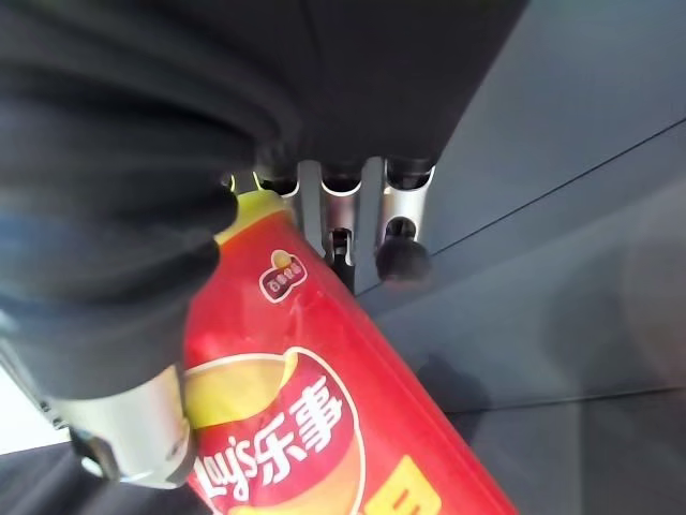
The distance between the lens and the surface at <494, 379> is 42.1 cm.
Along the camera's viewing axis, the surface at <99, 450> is 6.7 cm out.
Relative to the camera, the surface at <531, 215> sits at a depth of 30.2 cm.
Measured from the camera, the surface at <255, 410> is 8.5 cm away.
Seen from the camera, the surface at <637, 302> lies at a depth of 28.4 cm.
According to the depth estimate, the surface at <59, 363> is 5.7 cm from the camera.
